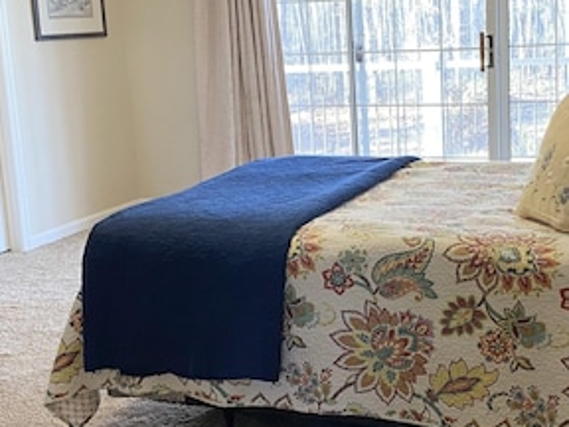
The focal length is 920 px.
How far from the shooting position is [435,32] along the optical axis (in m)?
5.30

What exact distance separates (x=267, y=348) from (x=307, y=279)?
0.21 meters

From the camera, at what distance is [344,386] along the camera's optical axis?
2.47m

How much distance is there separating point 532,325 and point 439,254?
0.29 metres

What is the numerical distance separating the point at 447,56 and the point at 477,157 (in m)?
0.62

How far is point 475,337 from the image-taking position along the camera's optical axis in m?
2.29

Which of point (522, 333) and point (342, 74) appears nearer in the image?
point (522, 333)

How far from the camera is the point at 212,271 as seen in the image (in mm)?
2540

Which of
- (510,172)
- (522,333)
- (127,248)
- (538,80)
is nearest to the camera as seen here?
(522,333)

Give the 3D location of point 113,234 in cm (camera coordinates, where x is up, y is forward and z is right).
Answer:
(-6, 271, -49)

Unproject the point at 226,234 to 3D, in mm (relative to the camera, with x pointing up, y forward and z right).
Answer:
(-57, 2589, -158)

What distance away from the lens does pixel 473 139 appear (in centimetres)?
534

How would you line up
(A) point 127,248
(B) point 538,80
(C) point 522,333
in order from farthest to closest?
(B) point 538,80 → (A) point 127,248 → (C) point 522,333

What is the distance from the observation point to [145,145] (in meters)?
6.25

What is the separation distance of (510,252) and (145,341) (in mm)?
1054

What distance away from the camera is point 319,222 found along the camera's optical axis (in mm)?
2624

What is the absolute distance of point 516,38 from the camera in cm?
510

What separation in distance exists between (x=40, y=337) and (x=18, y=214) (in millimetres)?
1603

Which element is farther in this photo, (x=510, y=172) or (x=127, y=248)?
(x=510, y=172)

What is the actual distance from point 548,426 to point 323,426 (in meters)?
0.82

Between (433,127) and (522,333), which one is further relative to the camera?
(433,127)

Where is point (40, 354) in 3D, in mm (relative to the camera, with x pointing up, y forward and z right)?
(-552, 3743, -946)

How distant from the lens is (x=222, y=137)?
5.76m
